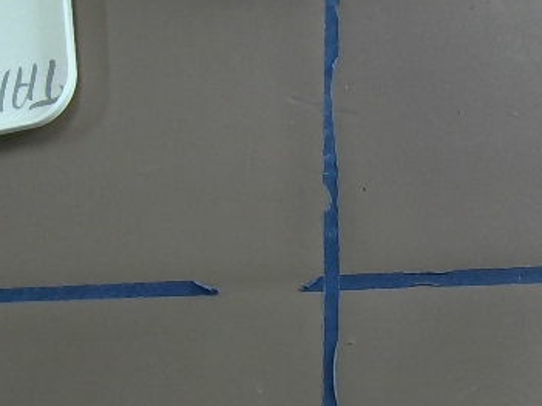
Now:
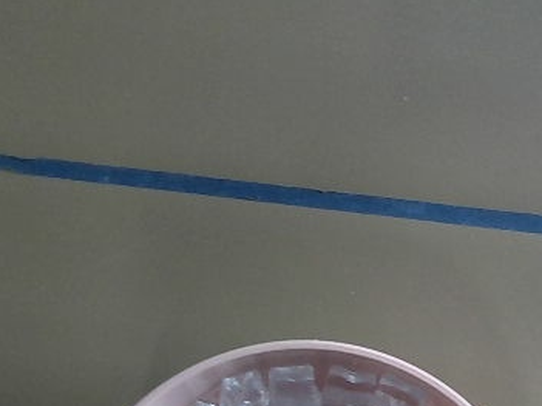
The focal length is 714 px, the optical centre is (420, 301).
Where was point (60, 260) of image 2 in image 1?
[487, 360]
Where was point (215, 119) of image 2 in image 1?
out of view
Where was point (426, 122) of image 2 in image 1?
out of view
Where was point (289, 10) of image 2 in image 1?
out of view
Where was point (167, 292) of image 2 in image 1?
out of view
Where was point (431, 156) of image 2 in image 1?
out of view
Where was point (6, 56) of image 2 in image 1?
[412, 187]
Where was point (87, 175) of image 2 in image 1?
[500, 279]
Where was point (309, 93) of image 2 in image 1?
out of view
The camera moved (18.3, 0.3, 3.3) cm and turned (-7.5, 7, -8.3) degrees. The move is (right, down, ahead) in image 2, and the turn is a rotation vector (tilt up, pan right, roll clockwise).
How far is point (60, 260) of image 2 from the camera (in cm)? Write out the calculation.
In image 1: (487, 360)
Lens distortion: small
Corrected for the turn = (487, 360) rotated by (7.5, -7, 8.3) degrees = (397, 269)
Parallax in x = 397 - 60 = 337 px
Pixels from centre = 397 - 420 = -23 px
Depth = (focal length * move right - pixels from centre * move ahead) / parallax = (714 * 18.3 - (-23) * 3.3) / 337 = (13066.2 - (-75.9)) / 337 = 13142.1 / 337 = 39.0 cm
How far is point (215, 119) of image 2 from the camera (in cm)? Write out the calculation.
In image 1: out of view, so can't triangulate
Estimated depth: about 38.7 cm
